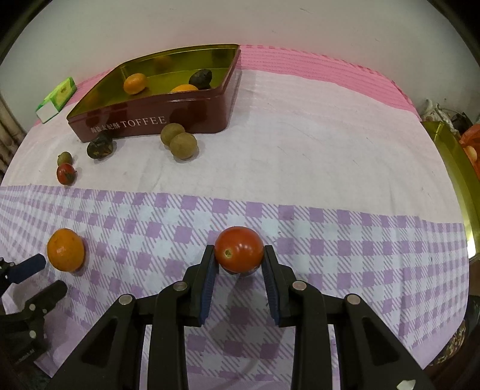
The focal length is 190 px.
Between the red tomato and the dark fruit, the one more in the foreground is the red tomato.
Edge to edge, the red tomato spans 29 millimetres.
